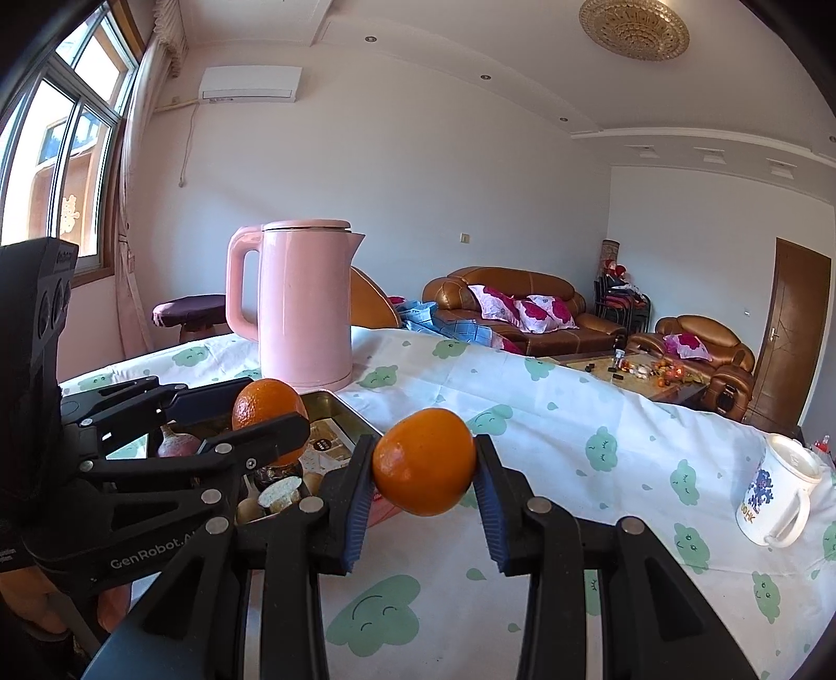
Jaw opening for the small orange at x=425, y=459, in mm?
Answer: 35
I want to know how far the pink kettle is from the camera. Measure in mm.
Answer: 386
